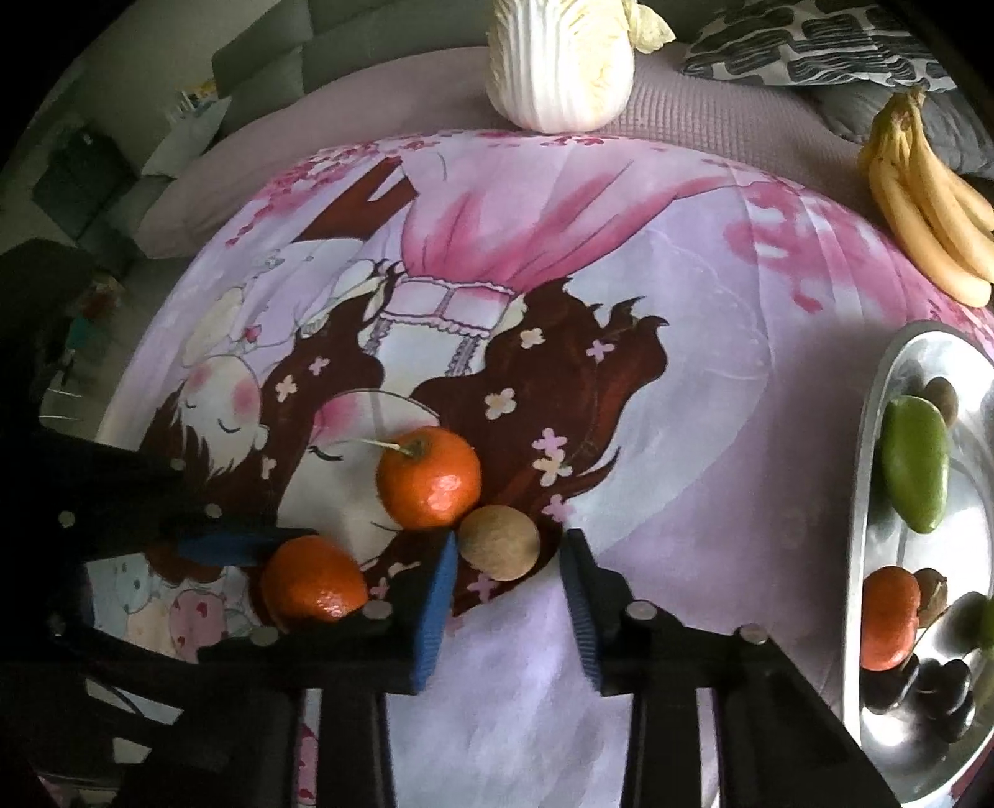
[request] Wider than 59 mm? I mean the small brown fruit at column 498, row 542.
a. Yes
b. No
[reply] b. No
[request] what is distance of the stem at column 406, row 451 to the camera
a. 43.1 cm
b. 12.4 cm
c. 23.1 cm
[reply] b. 12.4 cm
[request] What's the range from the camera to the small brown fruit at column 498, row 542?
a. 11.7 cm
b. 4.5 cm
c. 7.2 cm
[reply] a. 11.7 cm
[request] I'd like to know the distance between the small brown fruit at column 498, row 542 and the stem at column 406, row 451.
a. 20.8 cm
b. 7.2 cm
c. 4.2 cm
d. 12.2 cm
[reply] c. 4.2 cm
